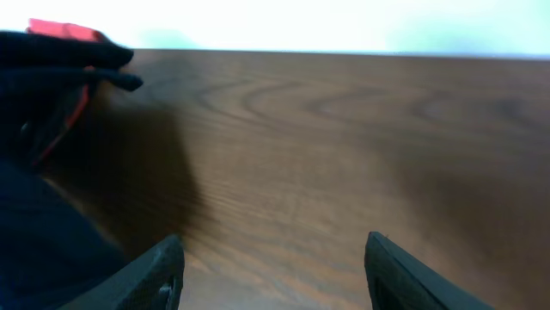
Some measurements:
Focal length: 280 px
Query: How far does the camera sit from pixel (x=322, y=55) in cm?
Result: 43.7 centimetres
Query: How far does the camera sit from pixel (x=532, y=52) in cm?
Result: 33.8 centimetres
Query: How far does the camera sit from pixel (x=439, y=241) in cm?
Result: 28.2 centimetres
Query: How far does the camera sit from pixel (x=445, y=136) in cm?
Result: 32.9 centimetres
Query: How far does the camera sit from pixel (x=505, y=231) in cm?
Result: 27.0 centimetres
